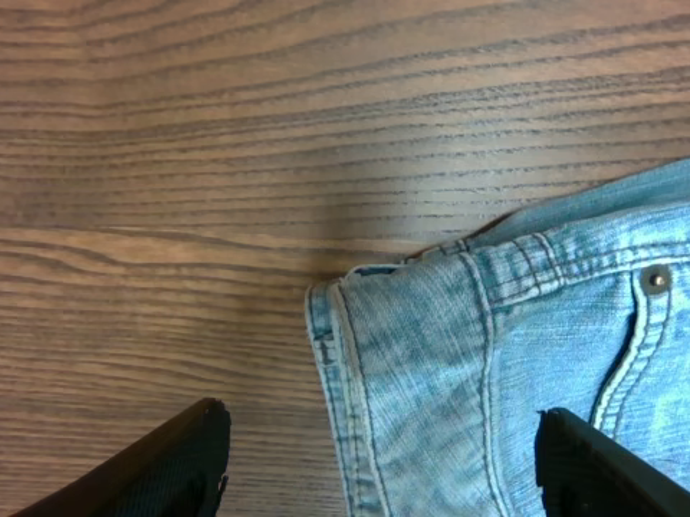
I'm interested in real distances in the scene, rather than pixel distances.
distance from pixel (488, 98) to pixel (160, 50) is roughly 135 millimetres
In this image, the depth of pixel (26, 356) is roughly 207 millimetres.
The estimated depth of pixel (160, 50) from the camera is 196 millimetres.
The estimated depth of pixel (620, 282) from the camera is 178 millimetres.
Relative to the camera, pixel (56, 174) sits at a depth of 202 millimetres.
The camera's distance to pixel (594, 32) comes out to 183 millimetres.
